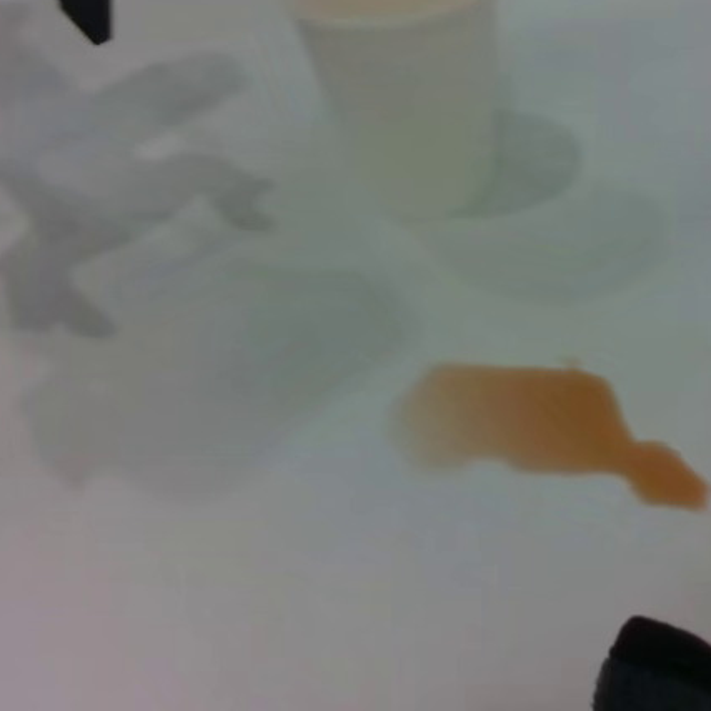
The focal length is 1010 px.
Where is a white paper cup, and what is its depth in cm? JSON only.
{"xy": [397, 35], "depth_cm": 31.8}
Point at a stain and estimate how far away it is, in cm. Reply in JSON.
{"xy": [530, 418], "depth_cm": 30.3}
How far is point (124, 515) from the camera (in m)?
0.290
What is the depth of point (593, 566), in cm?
26.3
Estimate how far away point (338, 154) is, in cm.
42.0
